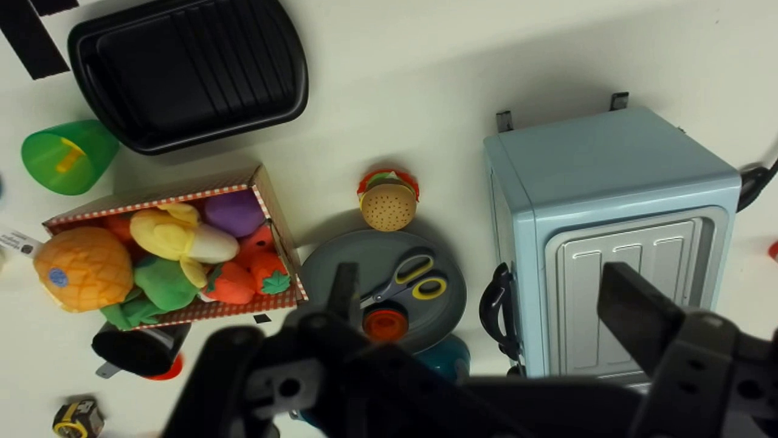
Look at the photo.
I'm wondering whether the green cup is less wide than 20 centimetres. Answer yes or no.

yes

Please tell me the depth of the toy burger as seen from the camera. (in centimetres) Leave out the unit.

53.8

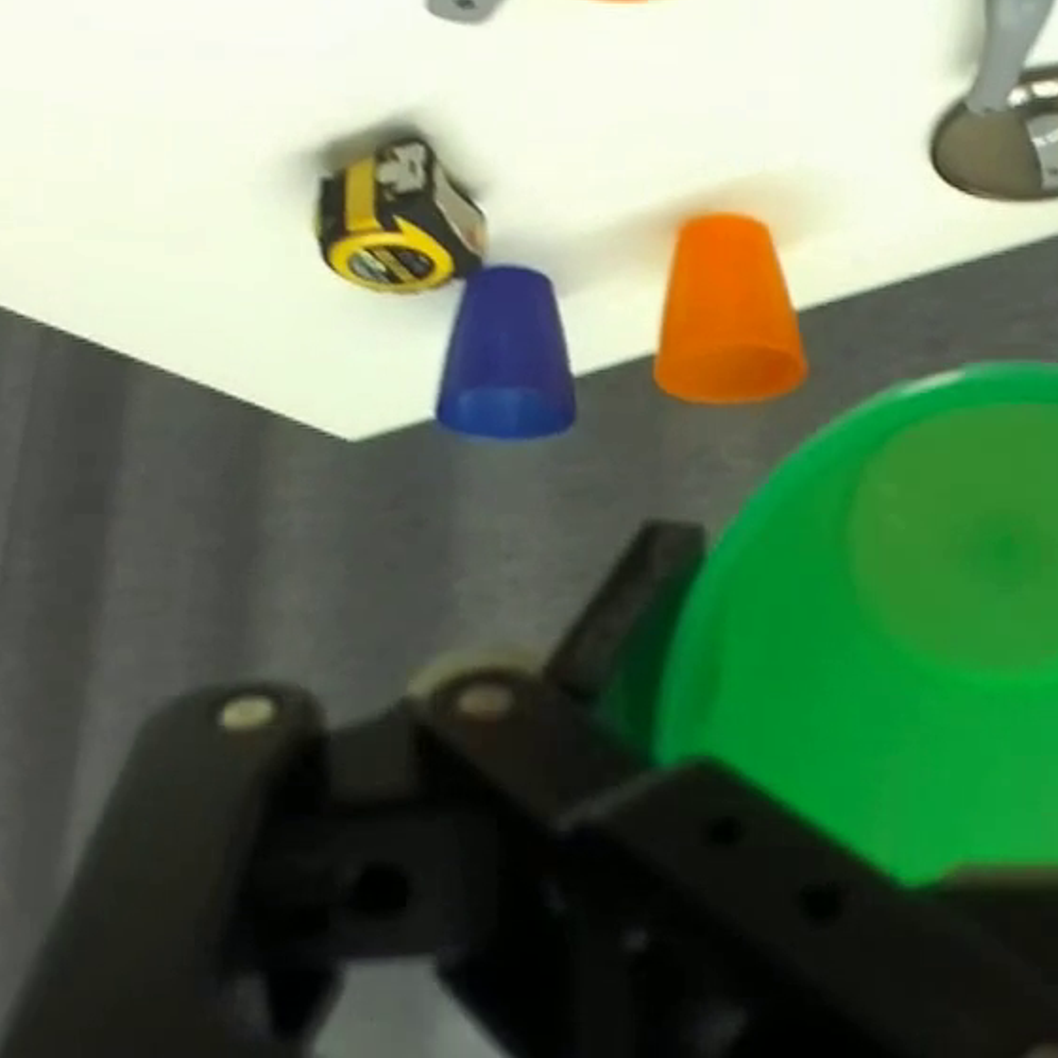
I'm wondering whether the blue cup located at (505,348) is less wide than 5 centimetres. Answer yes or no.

no

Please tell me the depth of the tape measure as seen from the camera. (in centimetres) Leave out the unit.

62.6

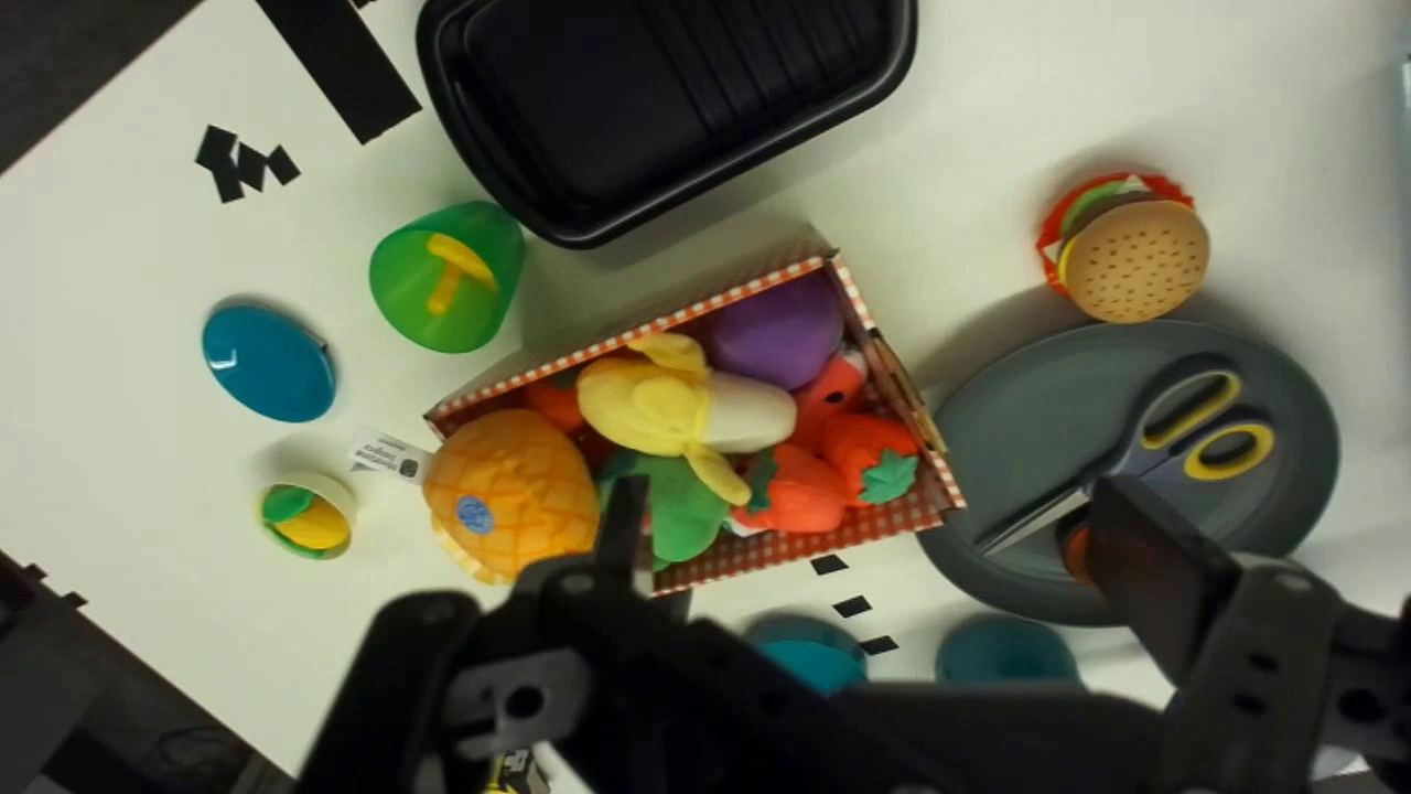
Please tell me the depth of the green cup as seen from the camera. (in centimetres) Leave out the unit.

46.1

